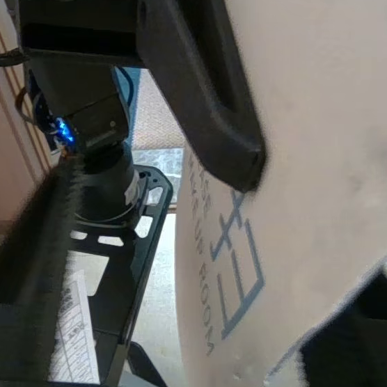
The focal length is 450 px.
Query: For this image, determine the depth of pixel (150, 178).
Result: About 0.558 meters.
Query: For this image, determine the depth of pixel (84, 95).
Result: About 0.387 meters.
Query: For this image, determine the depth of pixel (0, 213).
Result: About 1.100 meters.
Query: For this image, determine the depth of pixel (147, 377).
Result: About 0.708 meters.
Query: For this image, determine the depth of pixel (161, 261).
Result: About 1.145 meters.
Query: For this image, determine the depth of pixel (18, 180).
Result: About 1.014 meters.
